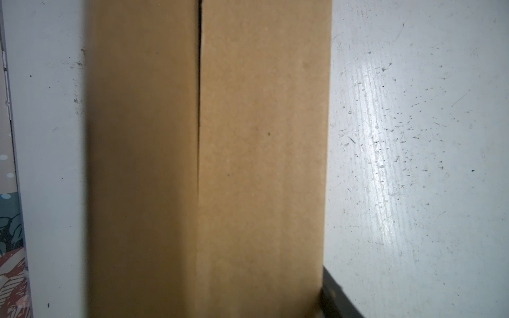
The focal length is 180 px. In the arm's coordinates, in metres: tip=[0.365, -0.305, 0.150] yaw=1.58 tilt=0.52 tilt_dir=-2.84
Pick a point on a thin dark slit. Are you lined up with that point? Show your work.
Thin dark slit: at (199, 83)
Where the gripper would land: (251, 258)
Error right in the image ≈ -0.014 m
Error up in the image ≈ 0.075 m
Image right, in the arm's axes = (cos(yaw), sin(yaw)) = (cos(1.58), sin(1.58)) = (-0.009, 1.000)
Image up, in the arm's axes = (-sin(yaw), cos(yaw)) = (-1.000, -0.009)
Move = error right × image right + error up × image up = -0.014 × (-0.009, 1.000) + 0.075 × (-1.000, -0.009) = (-0.075, -0.015) m
Target = tip + move = (0.365, -0.305) + (-0.075, -0.015) = (0.290, -0.320) m
Distance to move = √((-0.075)² + (-0.015)²) = 0.076 m
Lined up (within 0.02 m)? 0.076 ≥ 0.02, so no
